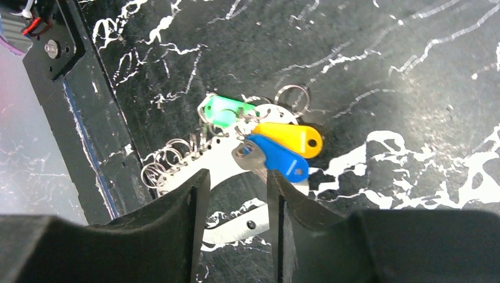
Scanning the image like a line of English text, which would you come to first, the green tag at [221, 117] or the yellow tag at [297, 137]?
the green tag

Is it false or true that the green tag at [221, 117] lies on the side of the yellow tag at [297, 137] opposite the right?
true

